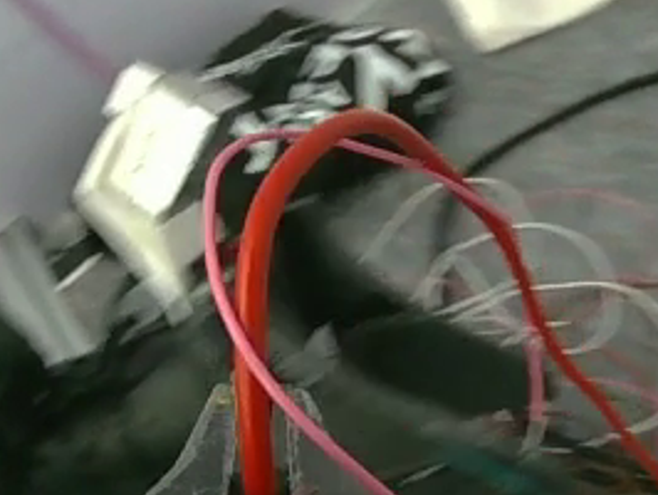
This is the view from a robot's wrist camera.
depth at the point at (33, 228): 0.772 m.
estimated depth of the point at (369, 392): 0.283 m.
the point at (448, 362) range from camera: 0.371 m.
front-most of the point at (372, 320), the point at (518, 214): The point at (372, 320).
